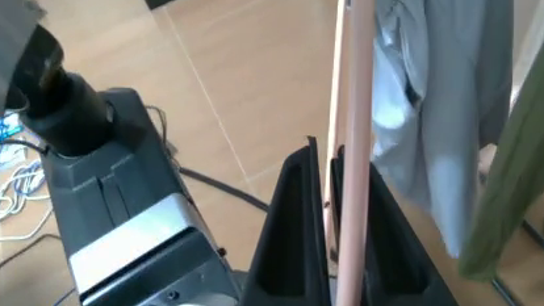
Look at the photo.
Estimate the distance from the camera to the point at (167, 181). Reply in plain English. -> I'd estimate 0.5 m.
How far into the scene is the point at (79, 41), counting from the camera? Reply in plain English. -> The camera is 2.0 m from the point at (79, 41).
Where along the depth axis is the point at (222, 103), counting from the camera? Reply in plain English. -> Depth: 1.6 m.
